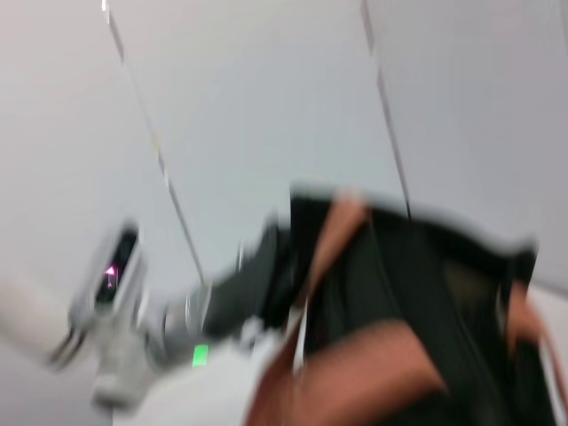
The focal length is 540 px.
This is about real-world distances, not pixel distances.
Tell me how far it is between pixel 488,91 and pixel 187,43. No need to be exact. 45 centimeters.
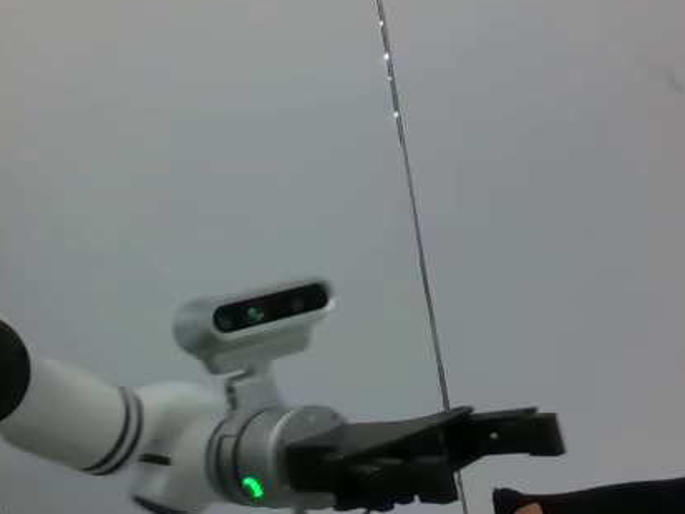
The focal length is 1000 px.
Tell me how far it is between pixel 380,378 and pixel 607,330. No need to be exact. 20 centimeters.
